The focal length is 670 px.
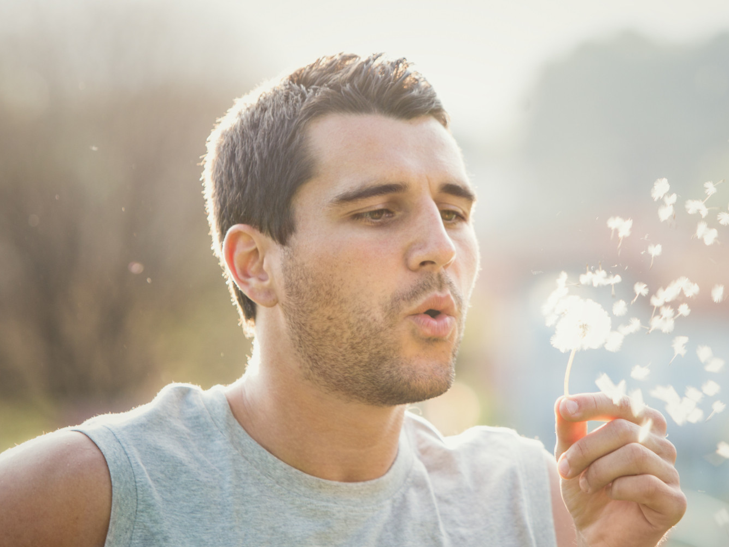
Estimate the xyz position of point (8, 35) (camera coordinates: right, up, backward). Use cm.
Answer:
(-664, 446, -1320)

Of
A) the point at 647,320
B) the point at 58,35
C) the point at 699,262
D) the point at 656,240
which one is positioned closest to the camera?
the point at 699,262

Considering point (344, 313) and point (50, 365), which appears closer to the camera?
point (344, 313)

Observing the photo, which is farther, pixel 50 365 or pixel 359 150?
pixel 50 365

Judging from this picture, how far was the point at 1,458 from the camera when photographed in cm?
205

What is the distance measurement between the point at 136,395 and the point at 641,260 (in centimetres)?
1039

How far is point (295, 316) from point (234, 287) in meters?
0.55

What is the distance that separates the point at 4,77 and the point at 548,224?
1085 centimetres

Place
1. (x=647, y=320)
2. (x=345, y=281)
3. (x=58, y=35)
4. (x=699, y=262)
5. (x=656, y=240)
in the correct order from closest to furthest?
(x=345, y=281), (x=699, y=262), (x=656, y=240), (x=58, y=35), (x=647, y=320)

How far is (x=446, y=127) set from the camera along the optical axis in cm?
266

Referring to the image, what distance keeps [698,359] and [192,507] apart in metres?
12.2

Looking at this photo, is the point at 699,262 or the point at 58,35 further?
the point at 58,35

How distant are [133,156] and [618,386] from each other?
13.3 meters

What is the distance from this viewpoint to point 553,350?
42.8 ft

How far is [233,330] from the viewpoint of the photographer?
14305 mm

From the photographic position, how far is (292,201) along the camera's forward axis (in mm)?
2384

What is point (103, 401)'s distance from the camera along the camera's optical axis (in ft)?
47.1

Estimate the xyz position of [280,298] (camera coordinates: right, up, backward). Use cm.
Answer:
(-29, -9, -240)

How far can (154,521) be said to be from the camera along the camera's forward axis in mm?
2006

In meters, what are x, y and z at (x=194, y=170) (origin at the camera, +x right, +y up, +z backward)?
(-3.40, 2.07, -13.89)

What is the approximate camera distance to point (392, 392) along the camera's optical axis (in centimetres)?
216

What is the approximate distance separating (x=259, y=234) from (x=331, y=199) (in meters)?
0.37

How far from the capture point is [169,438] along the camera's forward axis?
2.20 metres
